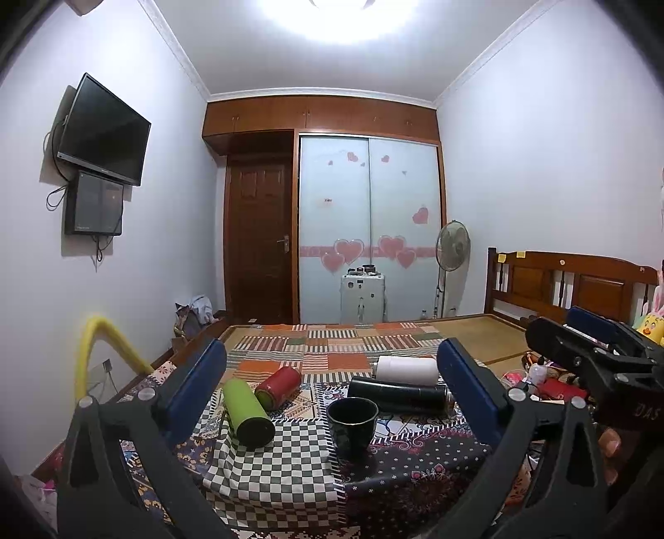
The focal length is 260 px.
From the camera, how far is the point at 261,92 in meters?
2.138

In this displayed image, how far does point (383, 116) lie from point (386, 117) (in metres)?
0.044

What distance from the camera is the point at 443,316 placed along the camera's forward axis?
97.45 inches

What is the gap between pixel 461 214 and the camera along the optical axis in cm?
221.3

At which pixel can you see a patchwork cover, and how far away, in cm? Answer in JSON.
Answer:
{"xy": [332, 344], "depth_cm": 129.0}

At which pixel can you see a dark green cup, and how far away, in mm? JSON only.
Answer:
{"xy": [352, 427], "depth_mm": 283}

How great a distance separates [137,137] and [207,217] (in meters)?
1.609

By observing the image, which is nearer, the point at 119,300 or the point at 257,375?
the point at 257,375

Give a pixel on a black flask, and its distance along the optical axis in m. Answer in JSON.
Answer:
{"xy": [399, 394], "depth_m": 0.413}

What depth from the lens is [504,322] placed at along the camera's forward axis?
4.850ft

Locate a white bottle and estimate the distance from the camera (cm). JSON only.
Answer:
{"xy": [406, 370], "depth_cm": 47.4}

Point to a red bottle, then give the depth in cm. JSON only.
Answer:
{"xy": [278, 387], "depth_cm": 45.0}

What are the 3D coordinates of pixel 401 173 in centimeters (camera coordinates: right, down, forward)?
(71.7, -97.5, 244.7)

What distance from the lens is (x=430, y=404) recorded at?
387mm

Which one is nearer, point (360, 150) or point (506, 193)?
point (506, 193)

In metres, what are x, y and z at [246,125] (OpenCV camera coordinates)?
(-0.864, -1.441, 2.191)

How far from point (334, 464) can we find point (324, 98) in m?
2.845

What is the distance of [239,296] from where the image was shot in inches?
117.08

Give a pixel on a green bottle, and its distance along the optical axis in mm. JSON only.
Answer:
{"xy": [247, 411], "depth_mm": 339}

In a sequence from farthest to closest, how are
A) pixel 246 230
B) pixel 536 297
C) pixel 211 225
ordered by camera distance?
1. pixel 246 230
2. pixel 211 225
3. pixel 536 297

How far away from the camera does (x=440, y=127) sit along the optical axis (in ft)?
7.866

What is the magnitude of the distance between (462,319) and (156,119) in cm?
265.6

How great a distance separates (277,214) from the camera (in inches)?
115.36
